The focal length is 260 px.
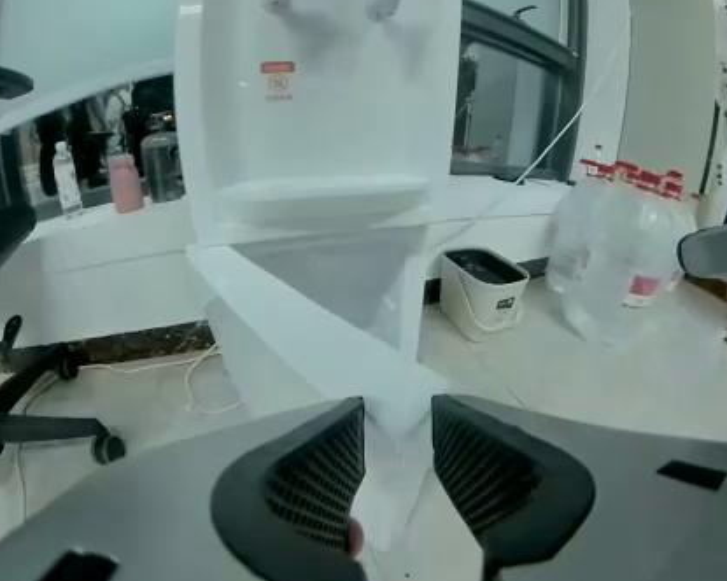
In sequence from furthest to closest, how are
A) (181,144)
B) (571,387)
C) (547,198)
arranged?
(547,198)
(571,387)
(181,144)

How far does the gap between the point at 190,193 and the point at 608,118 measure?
155.3 cm

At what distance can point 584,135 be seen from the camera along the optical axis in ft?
2.987

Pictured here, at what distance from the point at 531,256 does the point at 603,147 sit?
2.309 feet

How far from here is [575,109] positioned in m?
0.892

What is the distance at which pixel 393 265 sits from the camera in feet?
1.333

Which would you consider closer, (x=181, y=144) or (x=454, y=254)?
(x=181, y=144)

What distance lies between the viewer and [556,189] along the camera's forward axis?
875 mm

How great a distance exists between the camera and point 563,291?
827 millimetres

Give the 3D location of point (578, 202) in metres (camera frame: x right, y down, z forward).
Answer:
(0.739, -0.299, 0.708)

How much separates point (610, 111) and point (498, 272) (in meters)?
1.042

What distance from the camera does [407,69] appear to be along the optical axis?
0.239 m

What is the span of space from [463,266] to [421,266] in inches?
17.47

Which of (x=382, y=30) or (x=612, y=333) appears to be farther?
(x=612, y=333)

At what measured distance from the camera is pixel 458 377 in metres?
0.583

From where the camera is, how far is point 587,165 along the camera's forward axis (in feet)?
2.303

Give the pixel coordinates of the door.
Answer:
(295, 333)

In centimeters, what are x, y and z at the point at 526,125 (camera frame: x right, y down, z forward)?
(88.3, -90.9, 112.8)
